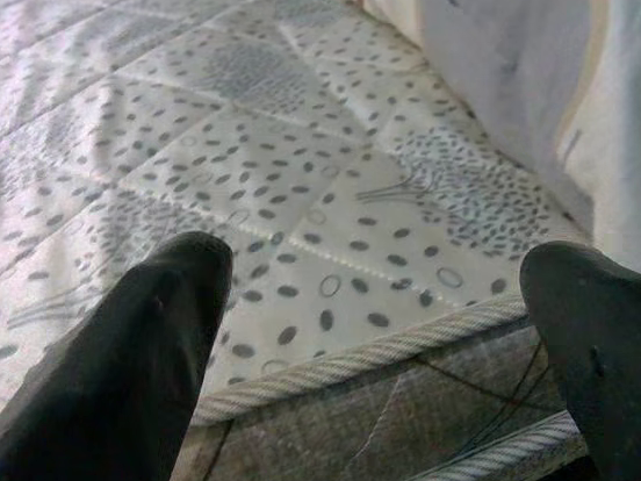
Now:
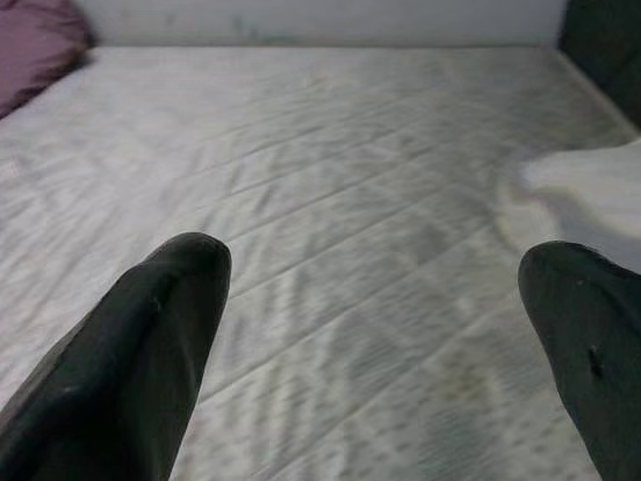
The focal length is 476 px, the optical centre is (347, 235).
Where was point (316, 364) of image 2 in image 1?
[62, 50]
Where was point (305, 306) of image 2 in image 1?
[42, 19]
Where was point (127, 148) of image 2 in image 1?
out of view
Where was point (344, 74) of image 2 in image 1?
out of view
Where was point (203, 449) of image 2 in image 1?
out of view
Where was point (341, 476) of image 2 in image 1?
[107, 108]
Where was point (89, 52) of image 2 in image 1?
out of view
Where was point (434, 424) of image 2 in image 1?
[217, 52]
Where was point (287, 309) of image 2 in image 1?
[16, 27]
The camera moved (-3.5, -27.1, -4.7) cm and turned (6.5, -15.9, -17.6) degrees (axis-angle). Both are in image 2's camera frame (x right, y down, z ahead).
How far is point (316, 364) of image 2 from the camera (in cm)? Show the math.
Match in image 1: (62, 50)
Lens distortion: small
Corrected for the turn = (62, 50) rotated by (-6.5, 15.9, 17.6) degrees = (275, 76)
Shift in y = 76 - 364 = -288 px
Pixels from centre = 76 - 235 = -159 px
Depth = (focal length · move down - pixels from centre · move ahead) / shift = (476 · (-27.1) - (-159) · (-4.7)) / (-288) = (-12899.6 - 747.3) / (-288) = -13646.9 / (-288) = 47.4 cm
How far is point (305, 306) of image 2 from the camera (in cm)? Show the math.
Match in image 1: (42, 19)
Lens distortion: small
Corrected for the turn = (42, 19) rotated by (-6.5, 15.9, 17.6) degrees = (269, 48)
Shift in y = 48 - 306 = -258 px
Pixels from centre = 48 - 235 = -187 px
Depth = (focal length · move down - pixels from centre · move ahead) / shift = (476 · (-27.1) - (-187) · (-4.7)) / (-258) = (-12899.6 - 878.9) / (-258) = -13778.5 / (-258) = 53.4 cm
